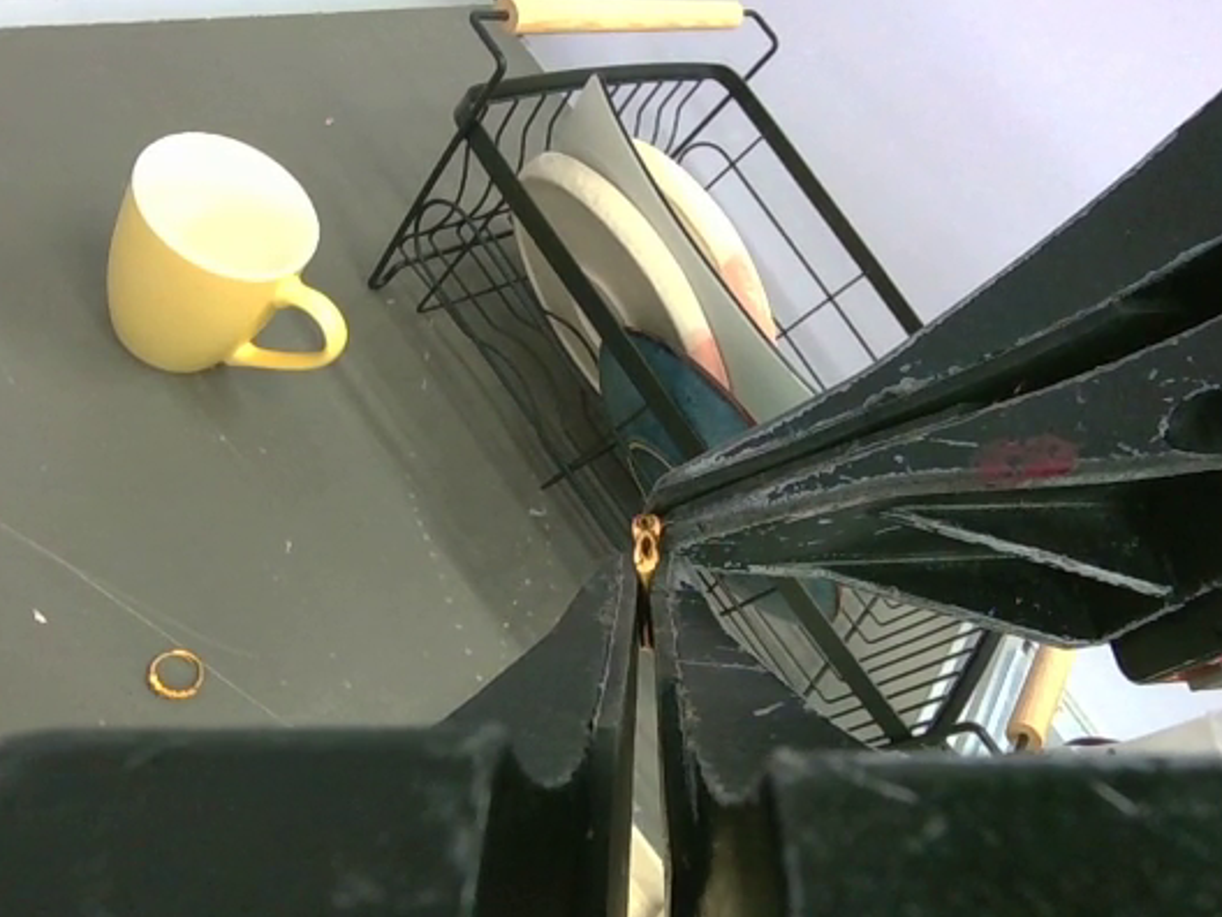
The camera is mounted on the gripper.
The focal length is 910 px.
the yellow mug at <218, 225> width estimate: 9 cm
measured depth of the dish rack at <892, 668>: 73 cm
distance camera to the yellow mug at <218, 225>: 42 cm
